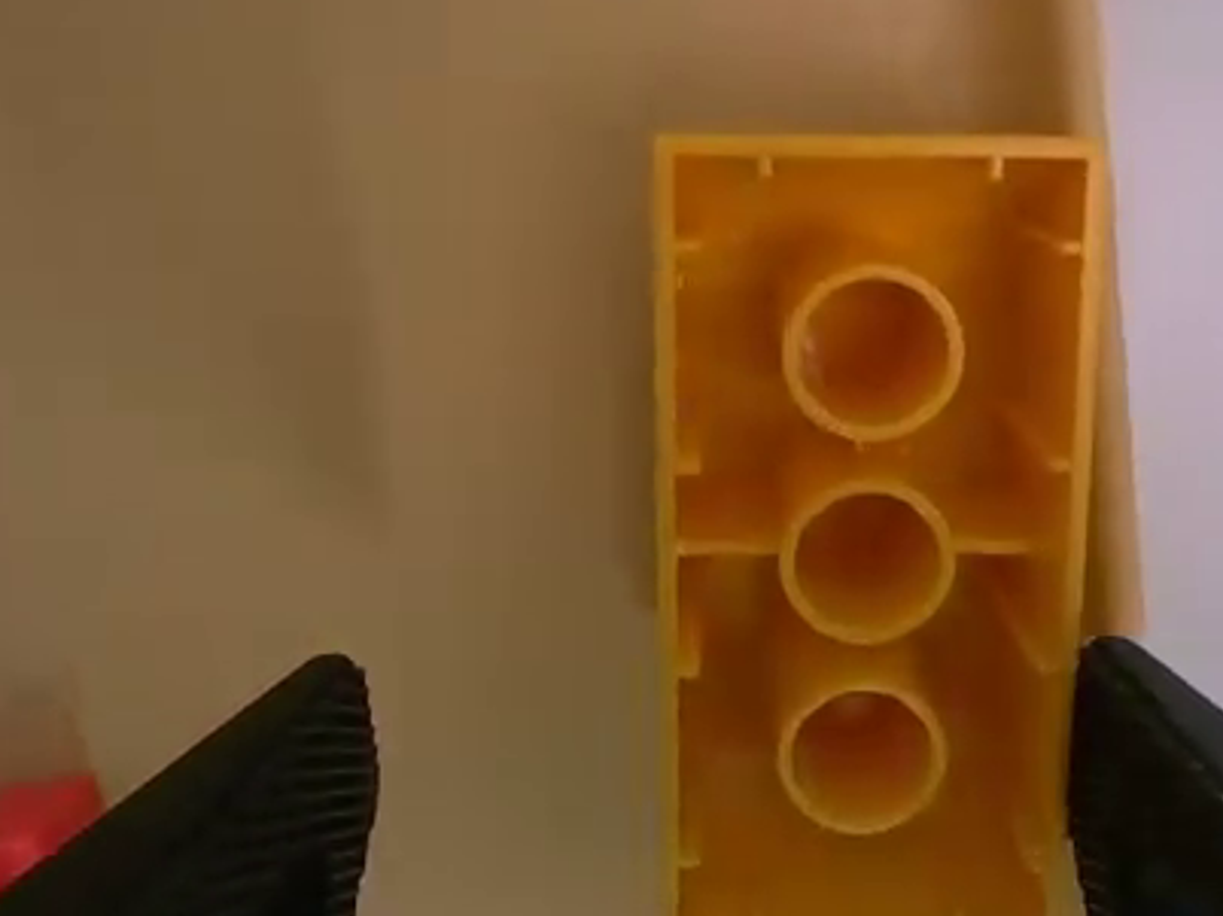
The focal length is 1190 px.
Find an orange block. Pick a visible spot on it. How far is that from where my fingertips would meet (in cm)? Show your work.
Where the fingertips would meet: pixel (722, 713), depth ≈ 9.5 cm
Orange block: pixel (871, 887), depth ≈ 9.5 cm
Forward = object depth - fingertip depth = 9.5 - 9.5 = 0.0 cm
Right of the fingertips ≈ 1.2 cm
Down from the fingertips ≈ 1.4 cm
Total distance = √(forward² + right² + down²) = √(0.0² + 1.2² + 1.4²) = 1.8 cm
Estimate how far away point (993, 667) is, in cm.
9.5
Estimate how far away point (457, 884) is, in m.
0.120
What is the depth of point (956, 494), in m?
0.093
